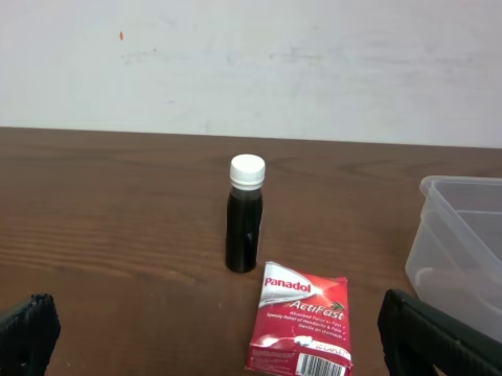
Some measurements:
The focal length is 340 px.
> Which edge of the red Panadol packet located at (x=299, y=344), right or left as the camera sees it, should a person grab to hold it at the end nearest the gripper?
Options: left | right
left
> From the wrist camera's view, on which side of the gripper, right or left, could another object sit while sharing the red Panadol packet located at (x=299, y=344)'s side?
Options: right | left
right
> If you spun the picture half a turn, which of the red Panadol packet located at (x=299, y=344) or the white cap located at (x=248, y=166) would sit lower in the frame?
Options: the red Panadol packet | the white cap
the white cap
> If this photo were flipped upside down, would the red Panadol packet located at (x=299, y=344) appear above the white cap located at (x=248, y=166)?
Options: yes | no
yes
